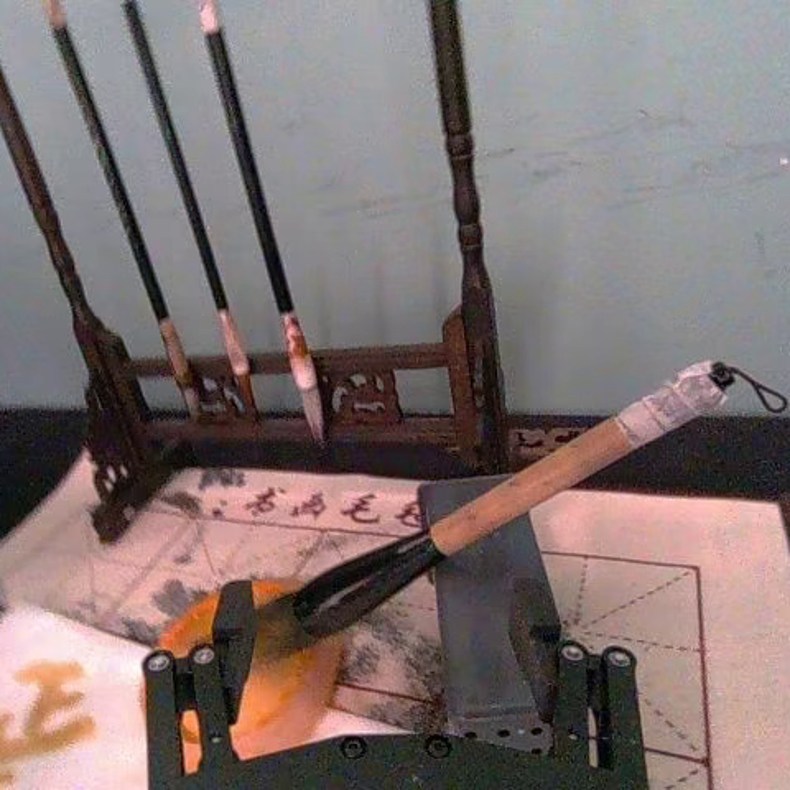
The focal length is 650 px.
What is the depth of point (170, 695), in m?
0.131
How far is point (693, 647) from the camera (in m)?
0.270
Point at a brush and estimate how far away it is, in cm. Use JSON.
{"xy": [348, 591], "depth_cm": 26.8}
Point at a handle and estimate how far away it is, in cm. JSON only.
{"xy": [692, 394], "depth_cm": 20.2}
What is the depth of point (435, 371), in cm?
48.1
